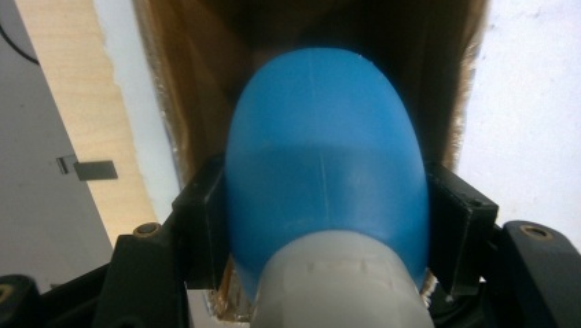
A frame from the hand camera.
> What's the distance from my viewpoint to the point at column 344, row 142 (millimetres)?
76 millimeters
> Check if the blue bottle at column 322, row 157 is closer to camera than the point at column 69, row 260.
yes
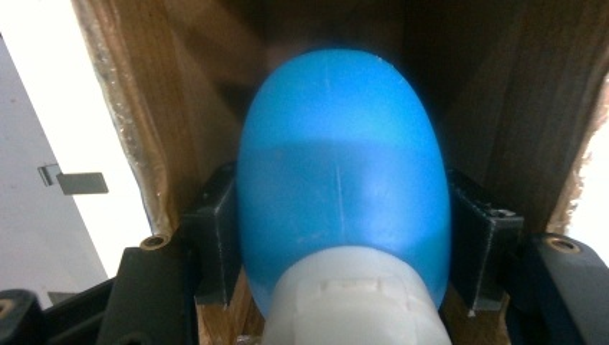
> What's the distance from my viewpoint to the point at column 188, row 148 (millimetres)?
93 millimeters
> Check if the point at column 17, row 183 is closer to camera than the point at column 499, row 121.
no
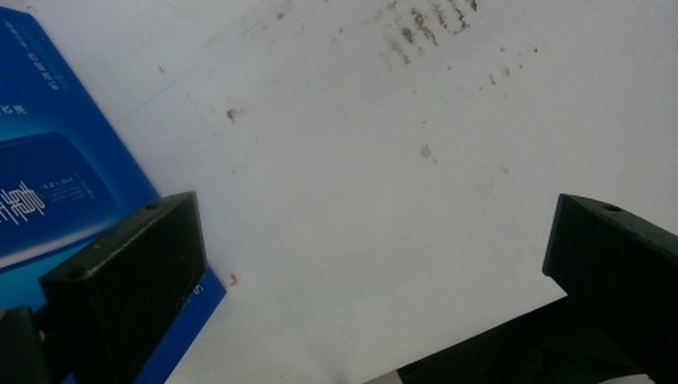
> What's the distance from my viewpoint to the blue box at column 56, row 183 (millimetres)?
194 millimeters
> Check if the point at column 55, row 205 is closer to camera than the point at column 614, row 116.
yes
